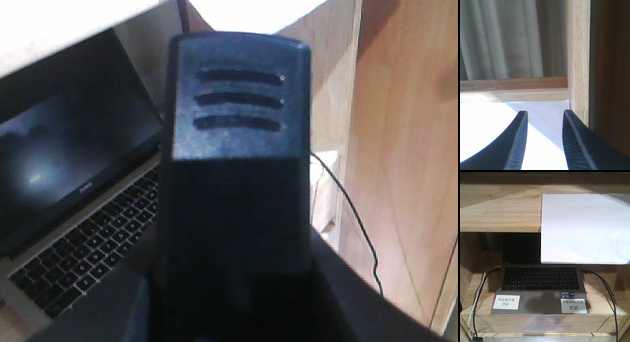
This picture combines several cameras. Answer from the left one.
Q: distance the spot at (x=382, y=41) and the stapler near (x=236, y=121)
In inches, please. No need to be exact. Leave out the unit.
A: 28
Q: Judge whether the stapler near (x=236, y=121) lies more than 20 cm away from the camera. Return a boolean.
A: False
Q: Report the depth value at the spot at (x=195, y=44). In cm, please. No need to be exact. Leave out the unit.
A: 10
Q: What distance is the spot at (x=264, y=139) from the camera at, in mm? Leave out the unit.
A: 95
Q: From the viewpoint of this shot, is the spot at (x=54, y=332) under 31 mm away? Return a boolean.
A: False
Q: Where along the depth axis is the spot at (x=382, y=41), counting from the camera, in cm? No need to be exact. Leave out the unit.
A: 73
